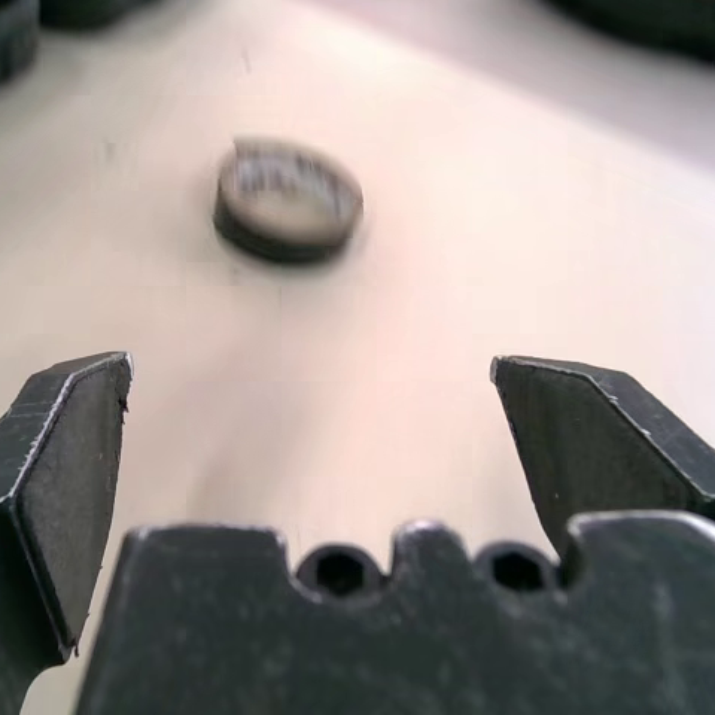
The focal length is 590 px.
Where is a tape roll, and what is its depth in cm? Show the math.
Location: (285, 198)
Edges: (217, 185), (359, 220)
Span in pixels = sqrt((359 - 217)^2 + (220 - 185)^2) = 146 px
Physical span: about 5.1 cm
Depth = focal length * physical span / span in pixels = 590 * 5.1 / 146 = 20.6 cm
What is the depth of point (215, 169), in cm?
23.0
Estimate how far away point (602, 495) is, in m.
0.07
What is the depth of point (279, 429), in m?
0.16
